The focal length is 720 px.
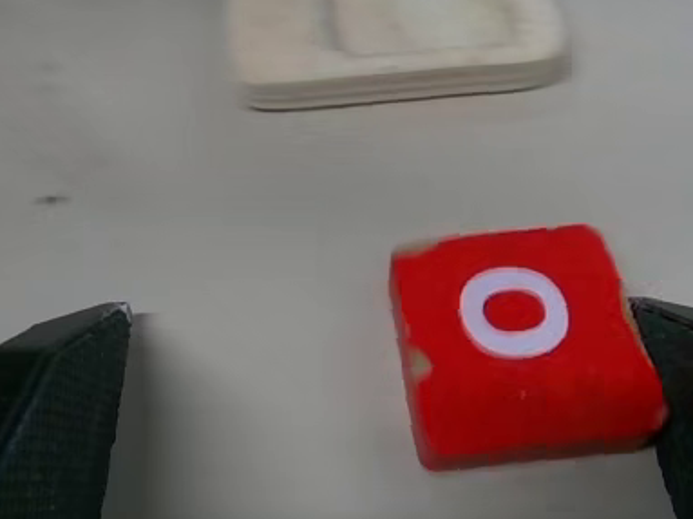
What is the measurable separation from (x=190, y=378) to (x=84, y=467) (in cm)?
2.4

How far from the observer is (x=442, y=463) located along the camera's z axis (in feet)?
0.300

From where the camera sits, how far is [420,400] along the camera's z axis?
8.8cm

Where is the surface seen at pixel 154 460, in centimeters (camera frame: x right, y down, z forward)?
(-2.6, 2.7, 9.5)

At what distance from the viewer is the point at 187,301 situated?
10.6cm

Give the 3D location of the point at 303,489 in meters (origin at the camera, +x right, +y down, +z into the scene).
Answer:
(-0.006, 0.030, 0.094)

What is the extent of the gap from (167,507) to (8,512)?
1.24 inches

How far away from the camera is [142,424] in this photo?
97mm

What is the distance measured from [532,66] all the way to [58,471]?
0.317ft

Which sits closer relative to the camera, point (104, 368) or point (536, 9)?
point (104, 368)

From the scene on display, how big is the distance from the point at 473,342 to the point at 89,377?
47 millimetres

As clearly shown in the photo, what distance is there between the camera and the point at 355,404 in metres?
0.100

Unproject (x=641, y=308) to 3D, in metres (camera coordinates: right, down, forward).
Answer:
(0.039, 0.006, 0.096)

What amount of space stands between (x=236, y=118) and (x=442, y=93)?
3.6 centimetres

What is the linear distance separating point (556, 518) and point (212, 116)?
8.2 cm

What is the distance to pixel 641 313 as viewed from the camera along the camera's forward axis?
0.095 m

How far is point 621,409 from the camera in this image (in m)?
0.089

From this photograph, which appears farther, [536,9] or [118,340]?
[536,9]

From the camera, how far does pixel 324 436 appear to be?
3.83 inches

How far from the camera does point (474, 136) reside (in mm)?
121

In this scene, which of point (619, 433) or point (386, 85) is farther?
point (386, 85)
